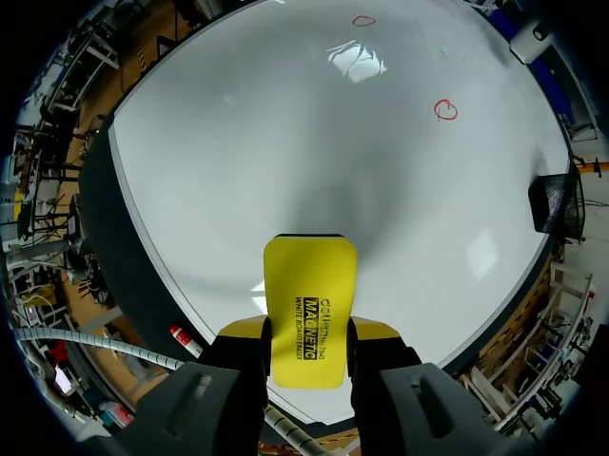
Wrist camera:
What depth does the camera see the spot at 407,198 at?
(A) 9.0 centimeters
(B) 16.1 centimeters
(B)

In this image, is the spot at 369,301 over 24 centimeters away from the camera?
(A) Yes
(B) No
(B)

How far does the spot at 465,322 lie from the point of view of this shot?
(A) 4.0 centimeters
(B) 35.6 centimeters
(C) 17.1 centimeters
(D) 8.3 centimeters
(C)

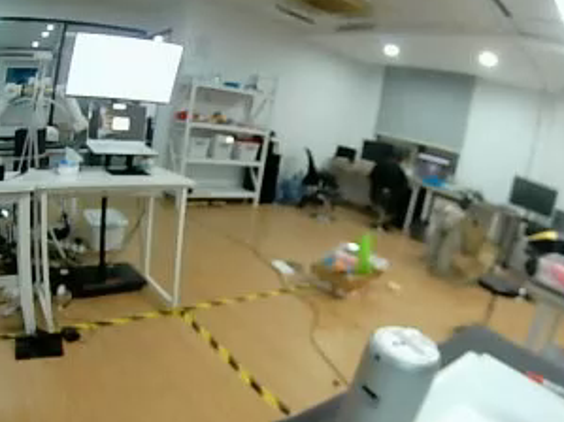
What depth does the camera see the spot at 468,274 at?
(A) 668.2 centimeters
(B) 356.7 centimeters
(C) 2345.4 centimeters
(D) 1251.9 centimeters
(B)

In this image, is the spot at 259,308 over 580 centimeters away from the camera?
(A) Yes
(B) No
(B)

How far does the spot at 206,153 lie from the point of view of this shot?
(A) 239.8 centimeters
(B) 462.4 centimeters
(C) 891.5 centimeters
(B)

